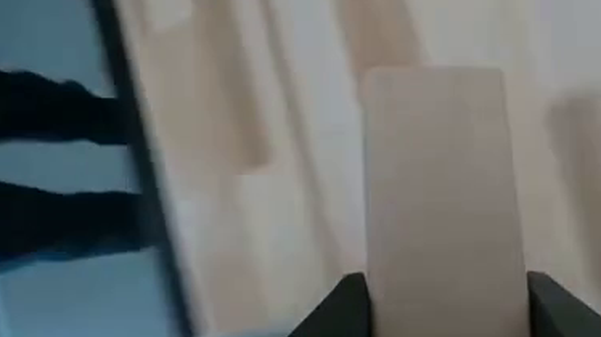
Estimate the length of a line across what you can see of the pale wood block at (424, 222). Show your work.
Physical size ~ 2.9 cm
Endpoints: (367, 226), (518, 218)
Size in the image = sqrt((518 - 367)**2 + (226 - 218)**2) = 151 px
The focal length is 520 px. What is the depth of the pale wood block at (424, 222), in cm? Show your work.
Distance from the camera = focal length * physical size / size in the image = 520 * 2.9 / 151 = 10.0 cm
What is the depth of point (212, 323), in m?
0.318
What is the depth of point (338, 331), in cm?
7.8
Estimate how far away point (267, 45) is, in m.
0.298
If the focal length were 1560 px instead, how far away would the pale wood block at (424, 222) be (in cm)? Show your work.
Distance from the camera = focal length * physical size / size in the image = 1560 * 2.9 / 151 = 30.0 cm
